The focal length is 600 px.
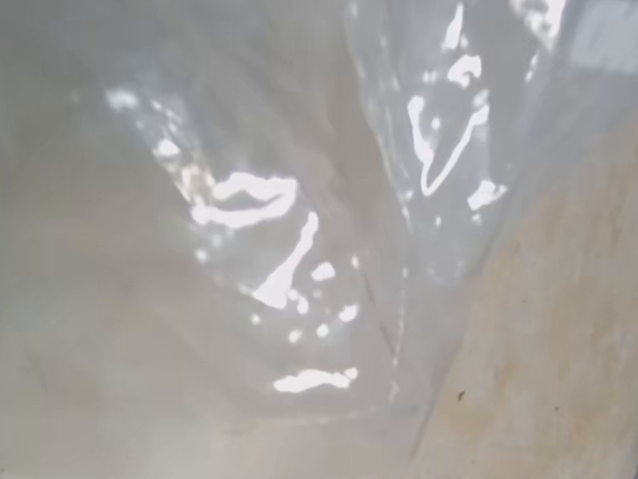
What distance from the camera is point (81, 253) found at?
0.151 metres

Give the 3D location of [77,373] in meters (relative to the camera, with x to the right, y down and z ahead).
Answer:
(-0.058, 0.032, 0.150)

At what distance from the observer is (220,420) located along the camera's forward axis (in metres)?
0.174

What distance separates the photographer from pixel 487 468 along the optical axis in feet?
0.864

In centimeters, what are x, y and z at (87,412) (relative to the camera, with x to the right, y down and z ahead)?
(-5.7, 4.1, 15.1)

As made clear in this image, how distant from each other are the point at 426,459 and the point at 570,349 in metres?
0.125

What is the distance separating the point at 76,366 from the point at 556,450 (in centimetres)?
25.8

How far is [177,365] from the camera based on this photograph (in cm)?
16.6

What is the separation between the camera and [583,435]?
0.324 meters

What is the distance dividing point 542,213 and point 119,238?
205 mm

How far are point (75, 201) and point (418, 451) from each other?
154mm

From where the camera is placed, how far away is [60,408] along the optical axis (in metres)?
0.147

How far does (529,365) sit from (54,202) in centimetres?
22.5

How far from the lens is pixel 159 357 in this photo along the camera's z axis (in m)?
0.163

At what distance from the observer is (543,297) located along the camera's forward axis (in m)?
0.289

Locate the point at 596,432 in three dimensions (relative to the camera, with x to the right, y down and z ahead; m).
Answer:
(0.171, 0.110, 0.334)

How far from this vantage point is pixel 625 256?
34.7cm
